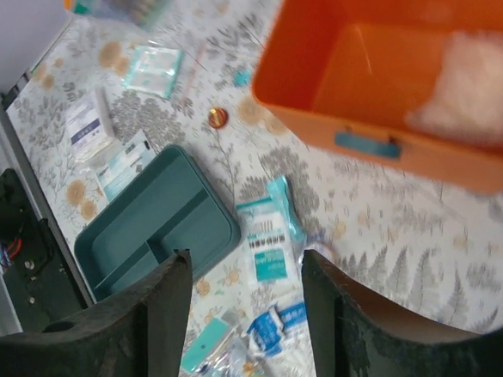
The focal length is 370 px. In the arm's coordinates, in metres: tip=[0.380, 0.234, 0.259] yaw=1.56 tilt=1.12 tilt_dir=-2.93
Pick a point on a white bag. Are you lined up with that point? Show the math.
White bag: at (482, 86)
Going straight down, the gripper lands at: (352, 273)
Error right in the picture ~ 0.125 m
Error up in the picture ~ 0.154 m
Picture right, in the arm's axes = (cos(yaw), sin(yaw)) = (cos(1.56), sin(1.56)) = (0.011, 1.000)
Picture up, in the arm's axes = (-sin(yaw), cos(yaw)) = (-1.000, 0.011)
Move = error right * picture right + error up * picture up = 0.125 * (0.011, 1.000) + 0.154 * (-1.000, 0.011) = (-0.153, 0.127) m
Goal = tip + move = (0.380, 0.234) + (-0.153, 0.127) = (0.227, 0.361) m
Distance to move = sqrt((-0.153)**2 + 0.127**2) = 0.199 m
Lined up (within 0.02 m)? 0.199 >= 0.02, so no
